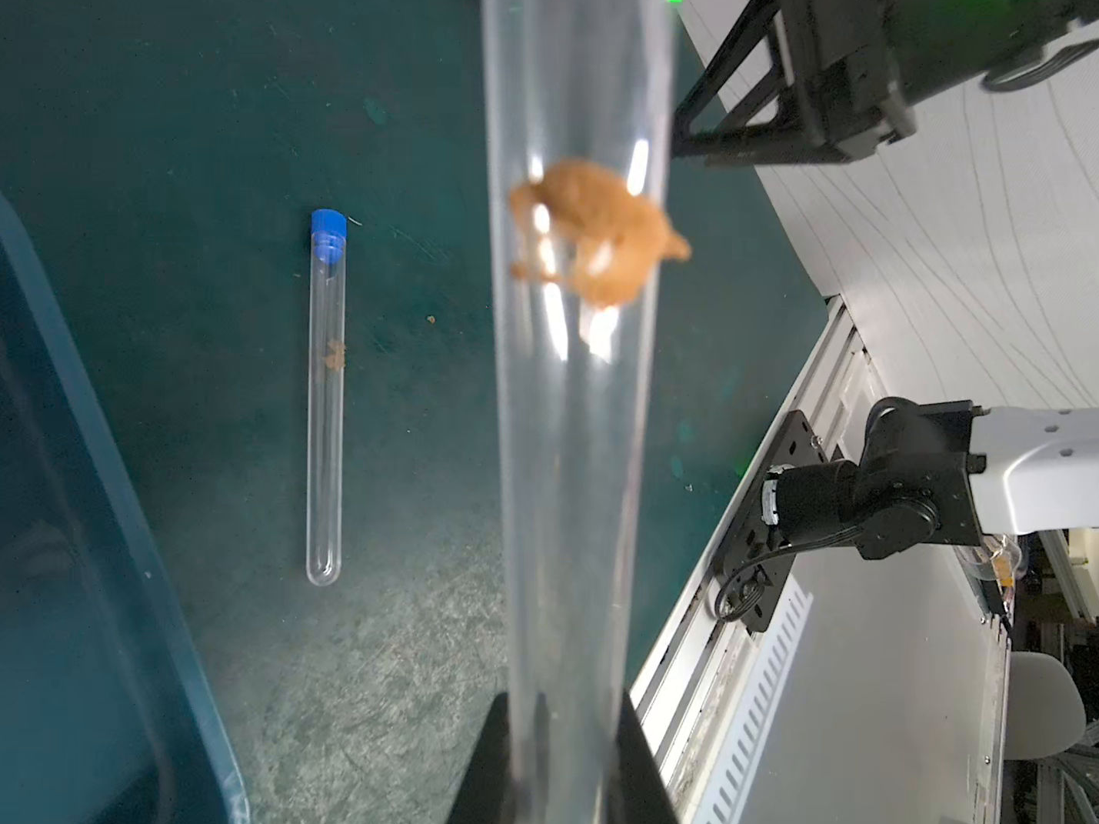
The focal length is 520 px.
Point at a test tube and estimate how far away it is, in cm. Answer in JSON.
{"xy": [326, 257], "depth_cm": 24.2}
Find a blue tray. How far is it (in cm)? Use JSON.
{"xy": [70, 795], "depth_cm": 16.5}
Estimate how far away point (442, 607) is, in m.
0.254
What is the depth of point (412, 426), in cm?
26.0
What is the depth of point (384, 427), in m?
0.252
